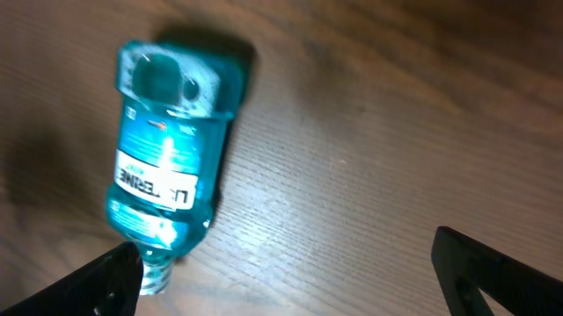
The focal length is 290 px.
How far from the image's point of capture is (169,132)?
6.66 inches

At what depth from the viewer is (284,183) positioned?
0.664ft

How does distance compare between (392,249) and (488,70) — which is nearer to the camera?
(488,70)

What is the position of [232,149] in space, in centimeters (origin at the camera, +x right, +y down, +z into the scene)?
(-3.3, -0.5, 20.4)

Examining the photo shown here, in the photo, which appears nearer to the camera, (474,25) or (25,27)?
(474,25)

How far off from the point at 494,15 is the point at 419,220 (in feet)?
0.42

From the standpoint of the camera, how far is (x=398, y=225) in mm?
194

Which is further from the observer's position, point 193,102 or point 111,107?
point 111,107

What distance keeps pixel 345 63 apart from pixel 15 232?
326 millimetres

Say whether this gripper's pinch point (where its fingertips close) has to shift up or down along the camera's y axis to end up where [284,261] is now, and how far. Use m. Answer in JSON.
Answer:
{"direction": "down", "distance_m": 0.045}

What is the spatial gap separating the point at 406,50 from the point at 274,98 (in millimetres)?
85

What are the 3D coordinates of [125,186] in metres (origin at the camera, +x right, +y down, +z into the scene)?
(-0.102, 0.020, 0.188)

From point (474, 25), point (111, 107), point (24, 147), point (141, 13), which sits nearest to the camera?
point (474, 25)

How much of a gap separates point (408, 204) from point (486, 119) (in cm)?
6.9

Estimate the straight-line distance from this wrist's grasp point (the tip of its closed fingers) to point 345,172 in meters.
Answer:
0.11

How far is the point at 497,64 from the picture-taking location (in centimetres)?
16.1

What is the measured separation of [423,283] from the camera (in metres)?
0.20

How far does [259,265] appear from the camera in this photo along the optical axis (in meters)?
0.22

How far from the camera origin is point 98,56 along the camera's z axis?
206 millimetres

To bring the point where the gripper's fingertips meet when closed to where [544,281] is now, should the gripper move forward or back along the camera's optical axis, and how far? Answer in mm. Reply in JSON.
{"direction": "back", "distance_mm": 32}

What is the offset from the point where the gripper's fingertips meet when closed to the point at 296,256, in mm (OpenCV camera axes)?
(14, 41, 120)

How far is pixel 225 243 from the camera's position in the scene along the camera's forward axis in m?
0.22

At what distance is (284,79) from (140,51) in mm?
87

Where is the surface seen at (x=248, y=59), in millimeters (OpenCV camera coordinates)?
(-20, -64, 186)

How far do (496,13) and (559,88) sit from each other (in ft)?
0.18

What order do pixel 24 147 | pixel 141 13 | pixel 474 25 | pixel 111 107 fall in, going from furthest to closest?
pixel 24 147 → pixel 111 107 → pixel 141 13 → pixel 474 25

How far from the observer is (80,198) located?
240 mm
